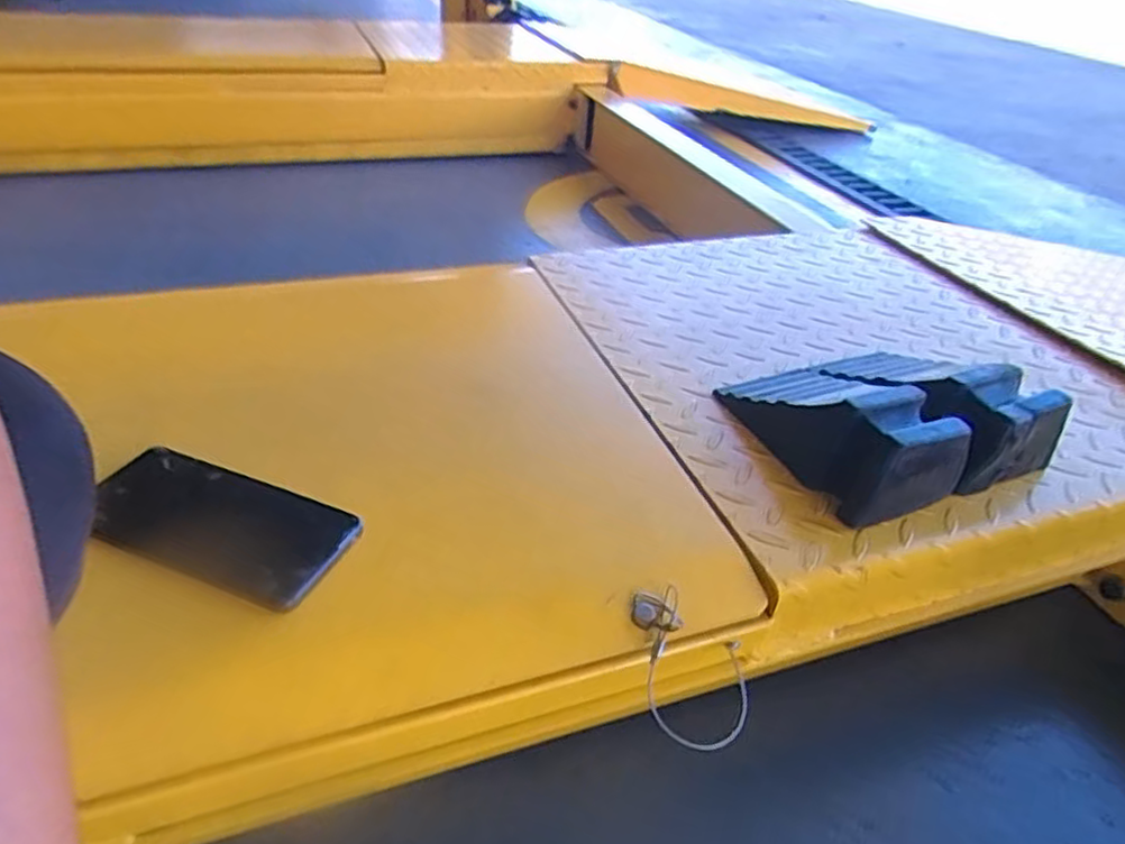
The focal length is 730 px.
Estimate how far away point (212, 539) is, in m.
0.434
